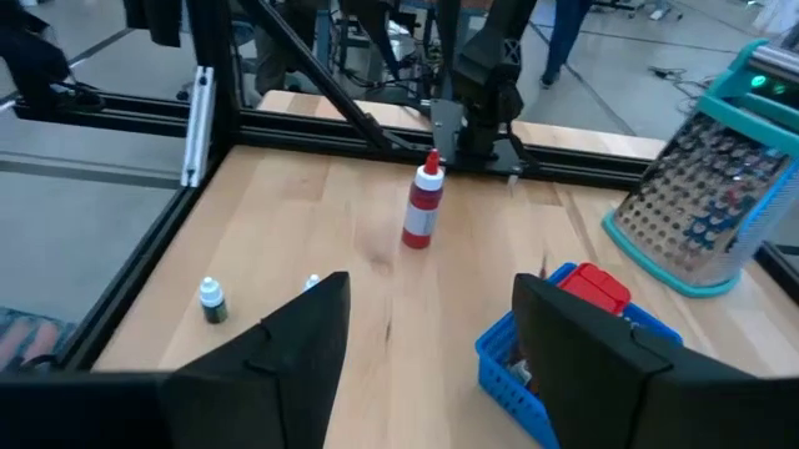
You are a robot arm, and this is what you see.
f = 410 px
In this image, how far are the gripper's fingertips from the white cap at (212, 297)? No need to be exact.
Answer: roughly 11 in
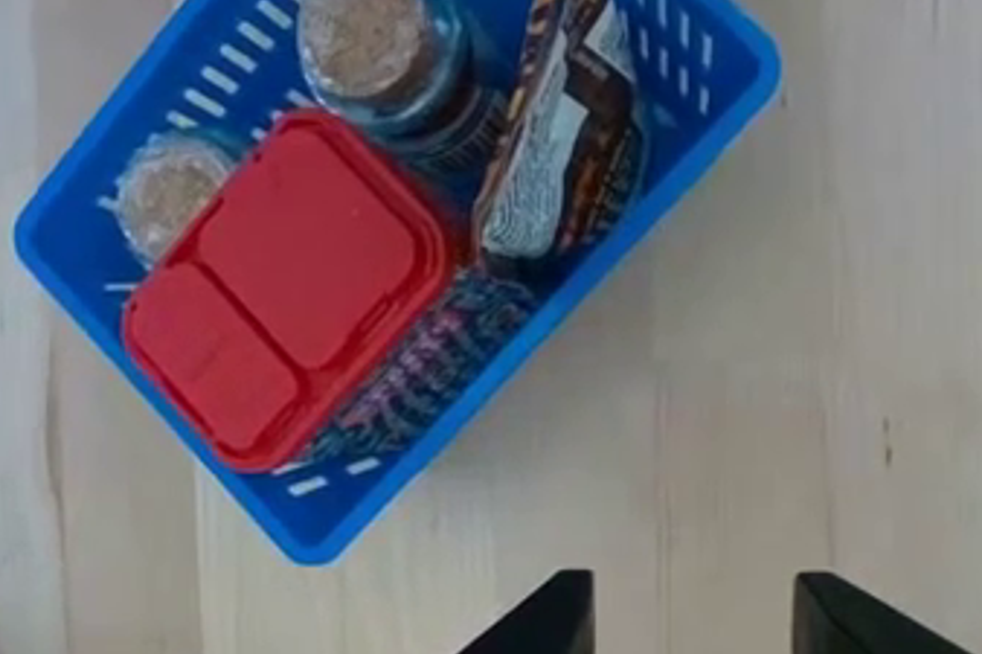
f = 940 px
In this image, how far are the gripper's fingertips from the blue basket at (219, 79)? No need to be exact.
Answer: roughly 8 in
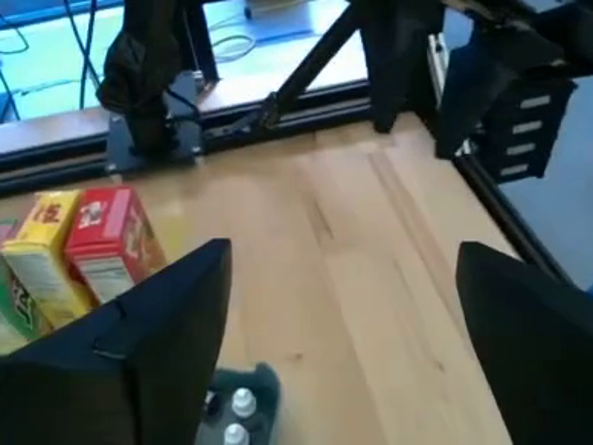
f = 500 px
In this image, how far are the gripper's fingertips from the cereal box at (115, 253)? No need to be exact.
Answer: roughly 13 in
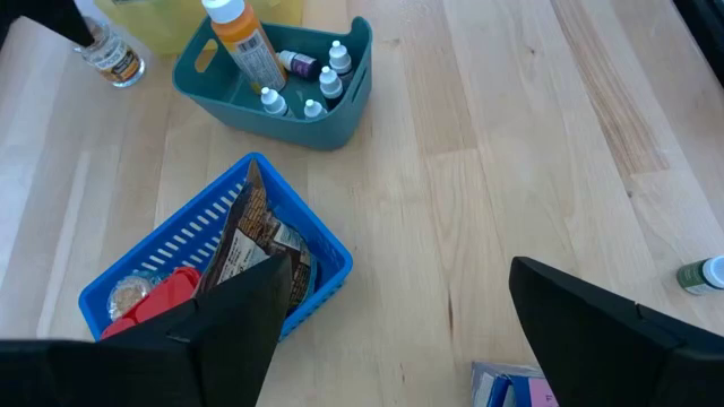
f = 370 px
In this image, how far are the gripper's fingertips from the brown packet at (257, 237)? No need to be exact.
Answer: roughly 5 in
